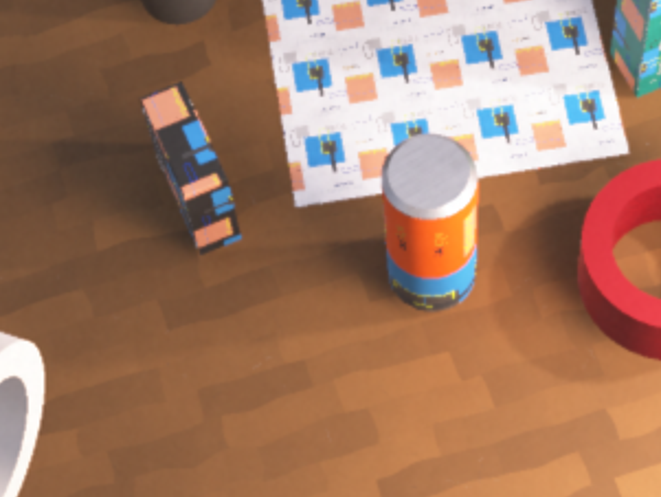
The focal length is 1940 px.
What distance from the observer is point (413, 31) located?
49.55 inches

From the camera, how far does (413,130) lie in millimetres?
1227

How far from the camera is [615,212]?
114.1cm

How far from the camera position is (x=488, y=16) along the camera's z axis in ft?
4.134

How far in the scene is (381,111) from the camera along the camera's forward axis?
1.235m

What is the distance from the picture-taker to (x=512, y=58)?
1246 mm

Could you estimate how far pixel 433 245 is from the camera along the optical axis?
3.560ft

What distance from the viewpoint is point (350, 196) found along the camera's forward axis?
3.970 ft
